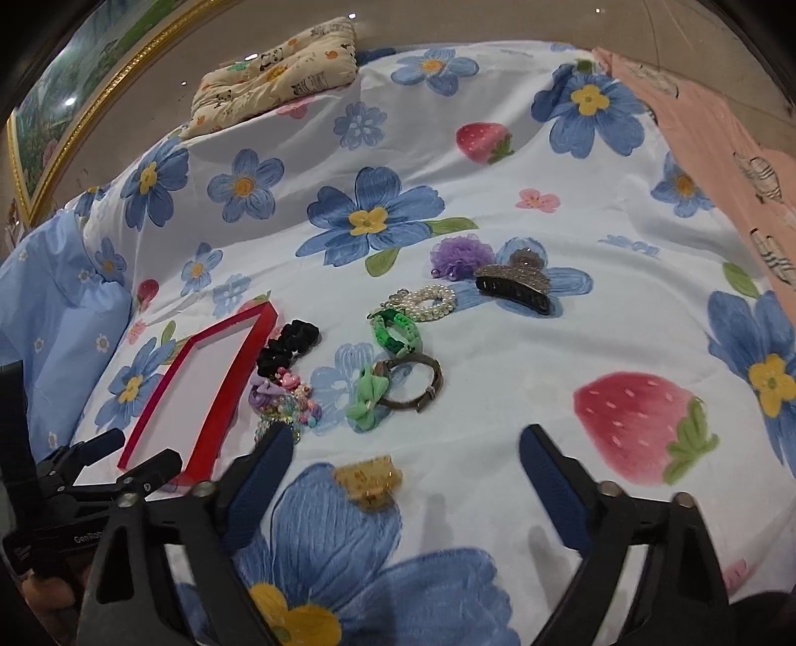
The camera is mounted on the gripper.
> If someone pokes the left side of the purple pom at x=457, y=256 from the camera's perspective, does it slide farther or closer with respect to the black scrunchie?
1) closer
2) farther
2
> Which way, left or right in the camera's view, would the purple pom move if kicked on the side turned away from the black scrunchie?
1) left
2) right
1
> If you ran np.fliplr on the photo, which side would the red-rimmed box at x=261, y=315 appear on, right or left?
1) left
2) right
2
